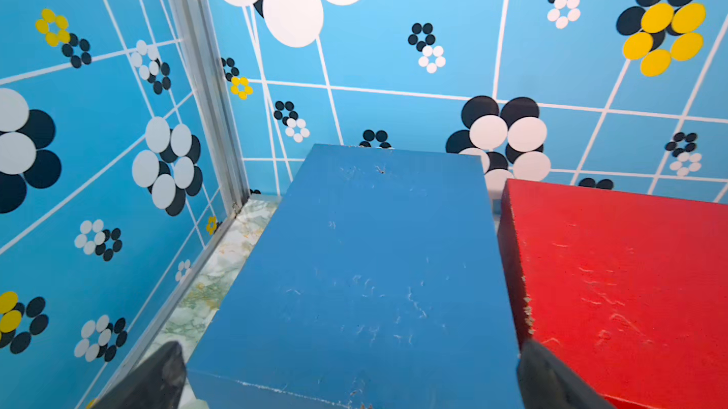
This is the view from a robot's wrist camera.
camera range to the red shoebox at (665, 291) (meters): 0.298
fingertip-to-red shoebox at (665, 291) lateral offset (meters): 0.279 to the right
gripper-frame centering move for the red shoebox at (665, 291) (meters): 0.279 to the right; 0.138 down
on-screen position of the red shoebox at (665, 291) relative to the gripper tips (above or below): above
